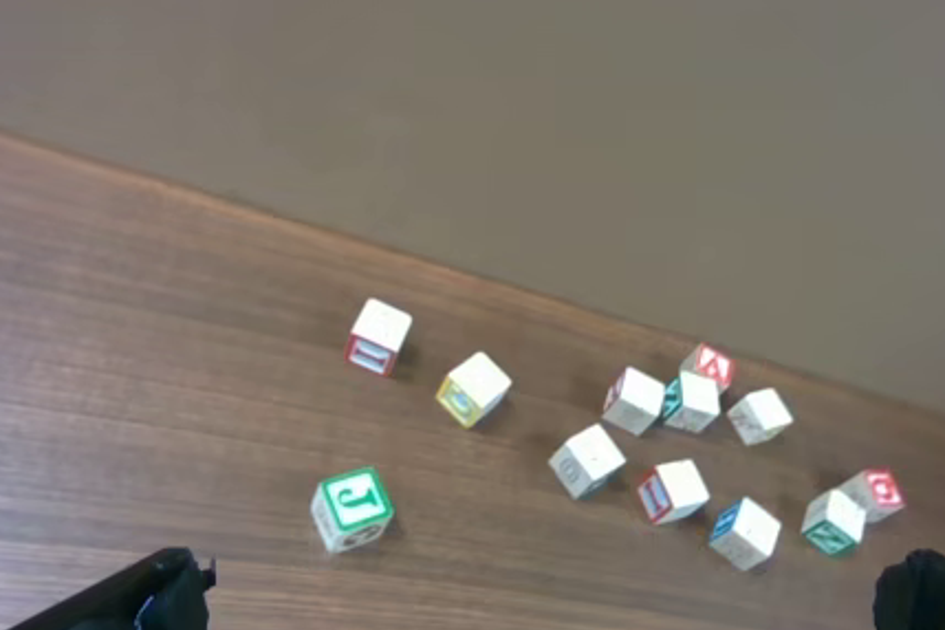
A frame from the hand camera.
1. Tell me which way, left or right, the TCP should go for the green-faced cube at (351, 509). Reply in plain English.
Left!
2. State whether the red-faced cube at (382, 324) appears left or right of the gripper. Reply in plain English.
Left, that's it.
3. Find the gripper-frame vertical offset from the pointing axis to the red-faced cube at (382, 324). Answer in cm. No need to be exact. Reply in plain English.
Shift 11 cm down.
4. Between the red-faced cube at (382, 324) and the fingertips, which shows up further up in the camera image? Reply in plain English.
In the camera image, the red-faced cube at (382, 324) appears further up.
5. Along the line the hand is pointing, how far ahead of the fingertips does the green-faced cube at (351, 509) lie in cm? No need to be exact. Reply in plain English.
About 21 cm along the axis.
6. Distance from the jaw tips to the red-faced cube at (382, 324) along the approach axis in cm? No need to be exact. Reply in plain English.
32 cm or so.
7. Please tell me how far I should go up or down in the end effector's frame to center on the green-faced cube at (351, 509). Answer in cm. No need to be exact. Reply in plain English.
It's 17 cm down in the gripper's frame.
